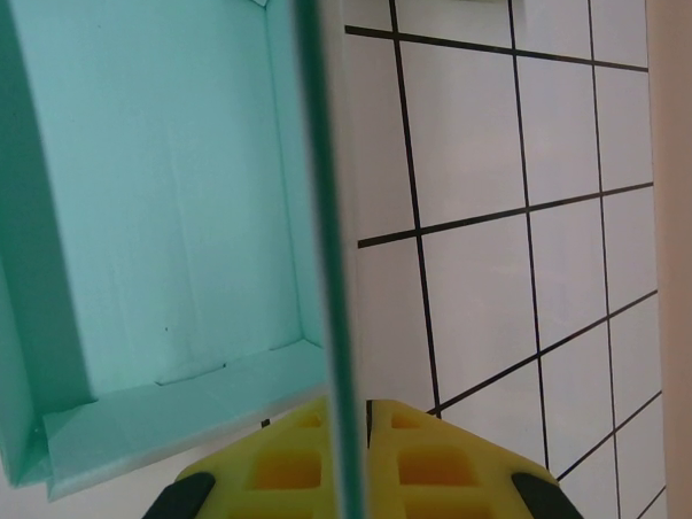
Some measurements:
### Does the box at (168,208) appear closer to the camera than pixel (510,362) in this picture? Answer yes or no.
Yes.

